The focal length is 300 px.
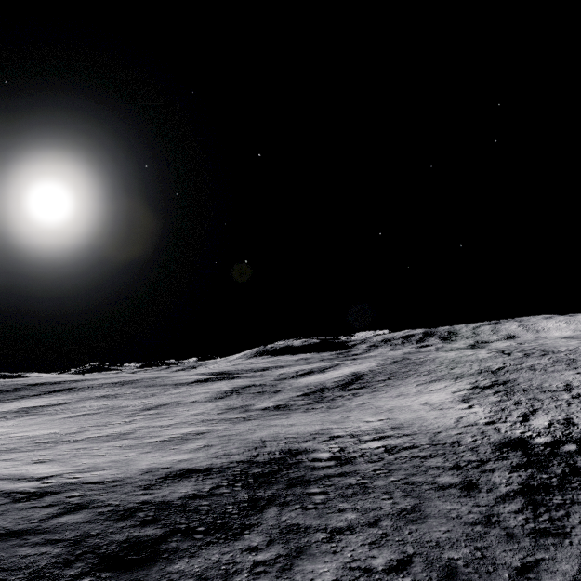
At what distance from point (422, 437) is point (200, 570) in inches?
617

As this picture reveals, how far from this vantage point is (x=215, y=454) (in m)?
17.4

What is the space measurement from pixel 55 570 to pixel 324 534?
24.8ft

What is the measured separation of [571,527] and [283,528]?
9540mm

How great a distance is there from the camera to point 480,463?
1474 centimetres

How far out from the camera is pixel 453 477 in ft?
44.2

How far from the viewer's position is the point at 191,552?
8763 mm

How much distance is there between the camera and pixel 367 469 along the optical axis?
47.9 ft

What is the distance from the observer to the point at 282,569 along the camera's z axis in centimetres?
813

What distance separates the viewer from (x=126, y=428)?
2526 centimetres

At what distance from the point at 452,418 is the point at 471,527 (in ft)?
47.2

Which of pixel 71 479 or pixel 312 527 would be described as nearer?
pixel 312 527

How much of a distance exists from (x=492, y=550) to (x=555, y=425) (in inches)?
591

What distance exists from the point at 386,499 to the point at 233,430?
1380cm

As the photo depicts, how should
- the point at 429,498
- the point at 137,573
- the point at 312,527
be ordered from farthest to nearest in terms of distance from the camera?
the point at 429,498
the point at 312,527
the point at 137,573

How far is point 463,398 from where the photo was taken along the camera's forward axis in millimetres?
29315

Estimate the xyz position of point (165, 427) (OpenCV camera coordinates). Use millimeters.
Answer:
(-10504, 11654, 24918)

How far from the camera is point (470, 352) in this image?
6373 centimetres

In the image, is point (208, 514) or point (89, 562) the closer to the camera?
point (89, 562)

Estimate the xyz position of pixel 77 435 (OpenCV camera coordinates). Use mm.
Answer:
(-16287, 11287, 22814)

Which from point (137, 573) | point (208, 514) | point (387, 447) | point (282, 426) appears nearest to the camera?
point (137, 573)

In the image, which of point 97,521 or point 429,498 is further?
point 429,498

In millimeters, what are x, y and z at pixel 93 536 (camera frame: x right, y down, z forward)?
(-6132, 7747, 9245)
